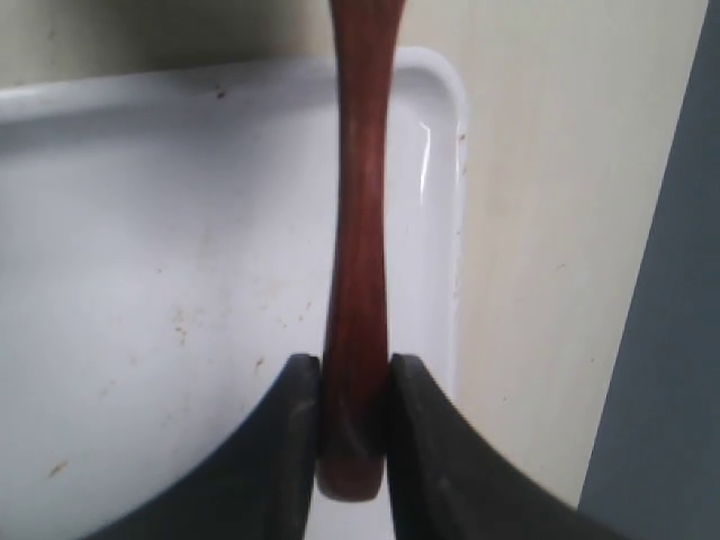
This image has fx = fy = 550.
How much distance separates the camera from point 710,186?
13.5 inches
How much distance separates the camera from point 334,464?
4.1 inches
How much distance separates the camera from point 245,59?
6.4 inches
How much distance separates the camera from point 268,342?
7.7 inches
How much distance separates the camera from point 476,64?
8.8 inches
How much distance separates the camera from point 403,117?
8.0 inches
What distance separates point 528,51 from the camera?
9.5 inches
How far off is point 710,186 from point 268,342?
11.7 inches
